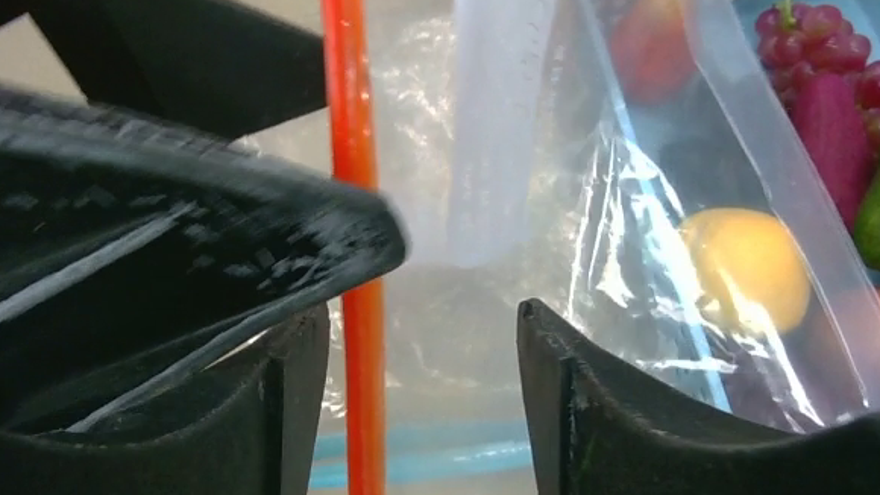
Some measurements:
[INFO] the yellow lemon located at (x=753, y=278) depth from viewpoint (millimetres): 256
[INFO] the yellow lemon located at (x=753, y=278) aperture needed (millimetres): 45
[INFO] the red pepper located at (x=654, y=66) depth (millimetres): 342
